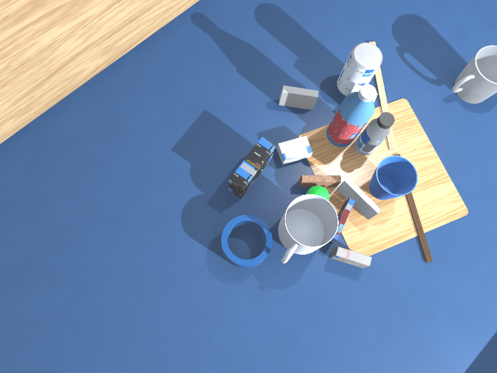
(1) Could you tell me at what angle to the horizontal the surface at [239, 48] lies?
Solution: about 0°
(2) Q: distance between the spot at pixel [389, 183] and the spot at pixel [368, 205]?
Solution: about 0.106 m
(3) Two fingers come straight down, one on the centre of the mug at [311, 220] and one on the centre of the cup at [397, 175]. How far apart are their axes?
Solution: about 0.204 m
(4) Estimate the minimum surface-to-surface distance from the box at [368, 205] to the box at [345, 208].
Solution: about 0.008 m
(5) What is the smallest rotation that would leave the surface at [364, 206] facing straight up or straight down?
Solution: about 89°
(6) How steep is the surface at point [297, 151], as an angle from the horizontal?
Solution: about 0°
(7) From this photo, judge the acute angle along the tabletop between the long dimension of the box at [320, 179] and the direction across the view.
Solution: about 0°
